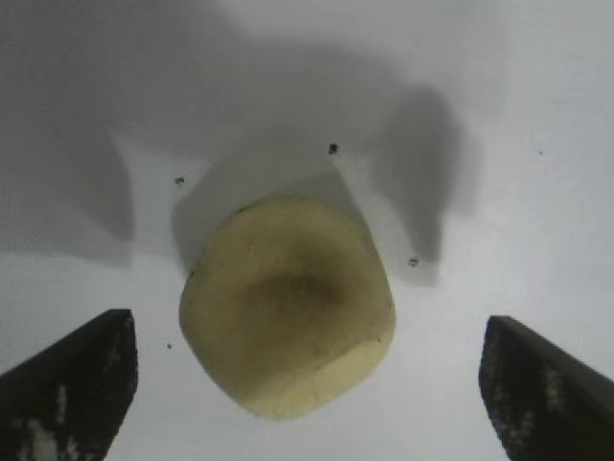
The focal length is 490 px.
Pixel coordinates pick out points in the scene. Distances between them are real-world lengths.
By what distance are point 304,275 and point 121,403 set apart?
0.174ft

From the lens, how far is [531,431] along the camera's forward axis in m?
0.099

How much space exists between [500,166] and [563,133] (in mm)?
17

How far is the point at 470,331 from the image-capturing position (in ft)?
0.456

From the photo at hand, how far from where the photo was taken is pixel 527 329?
0.111 meters

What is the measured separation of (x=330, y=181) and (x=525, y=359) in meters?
0.061

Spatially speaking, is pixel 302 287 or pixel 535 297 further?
pixel 535 297

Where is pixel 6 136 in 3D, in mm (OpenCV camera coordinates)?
(-78, -21, 128)

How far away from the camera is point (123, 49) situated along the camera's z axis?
12.2 centimetres

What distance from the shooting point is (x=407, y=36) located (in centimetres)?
12.0

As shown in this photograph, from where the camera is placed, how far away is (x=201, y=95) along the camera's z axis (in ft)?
0.409

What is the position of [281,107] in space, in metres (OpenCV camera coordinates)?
(-0.007, -0.029, 0.125)

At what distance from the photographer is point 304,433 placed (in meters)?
0.149

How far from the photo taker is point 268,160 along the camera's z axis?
129 millimetres

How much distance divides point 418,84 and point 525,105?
0.027 m

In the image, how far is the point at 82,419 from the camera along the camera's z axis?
0.095m

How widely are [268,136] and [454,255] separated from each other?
5.9 centimetres

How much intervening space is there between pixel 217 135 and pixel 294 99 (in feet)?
0.072

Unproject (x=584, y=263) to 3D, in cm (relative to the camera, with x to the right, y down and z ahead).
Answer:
(7.3, 1.2, 13.3)

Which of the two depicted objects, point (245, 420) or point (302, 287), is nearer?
point (302, 287)

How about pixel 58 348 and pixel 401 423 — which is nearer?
pixel 58 348
